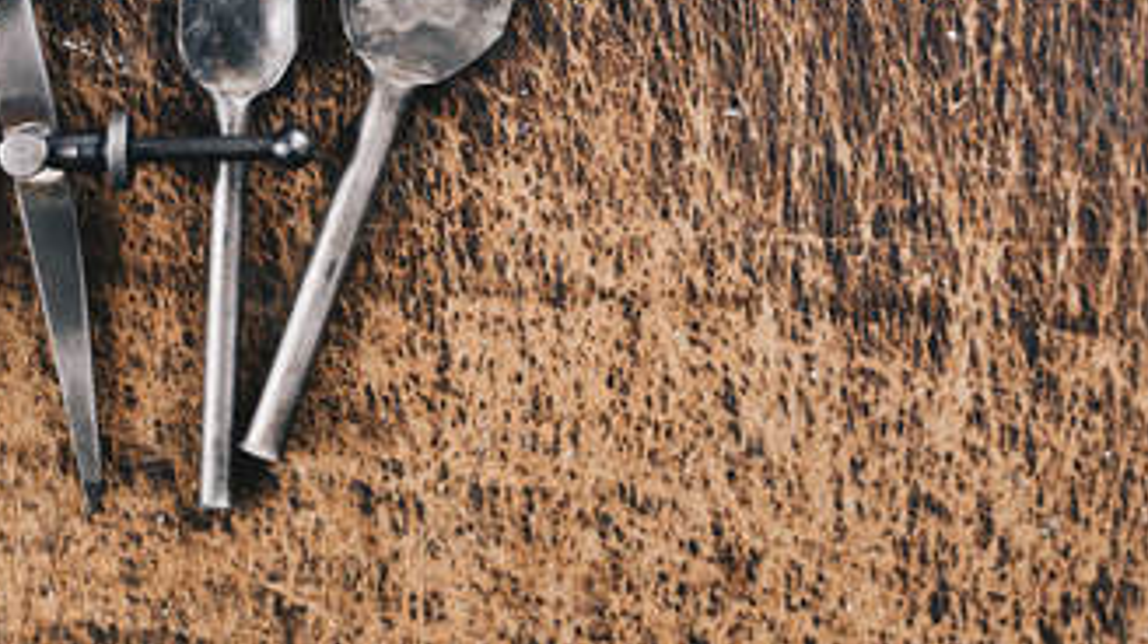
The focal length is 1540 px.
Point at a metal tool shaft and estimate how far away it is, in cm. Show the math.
Pixel: (327, 271)
Endpoints: (257, 456), (397, 82)
Size in the image = sqrt((397 - 257)**2 + (456 - 82)**2) = 399 px
Actual size ~ 8.6 cm
Distance = focal length * actual size / size in the image = 1540 * 8.6 / 399 = 33.2 cm
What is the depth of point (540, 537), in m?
0.346
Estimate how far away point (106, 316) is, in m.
0.346
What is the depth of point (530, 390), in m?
0.345
